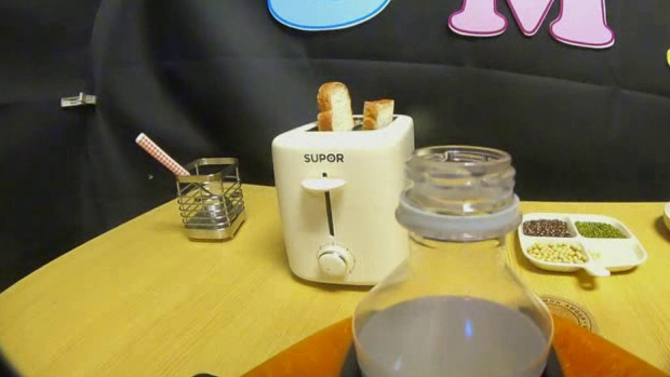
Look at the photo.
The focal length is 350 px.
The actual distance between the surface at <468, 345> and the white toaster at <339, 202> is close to 8.3 in.
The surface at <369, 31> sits 23.2 in from the camera.
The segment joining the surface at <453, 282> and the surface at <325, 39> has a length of 24.7 in.
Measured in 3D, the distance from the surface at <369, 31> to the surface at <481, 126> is 11.5 in.
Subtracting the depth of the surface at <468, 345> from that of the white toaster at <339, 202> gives 8.1 in.
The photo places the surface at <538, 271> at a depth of 12.2 in.
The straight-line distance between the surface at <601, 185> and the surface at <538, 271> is 16.9 in.
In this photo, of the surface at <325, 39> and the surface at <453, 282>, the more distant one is the surface at <325, 39>.
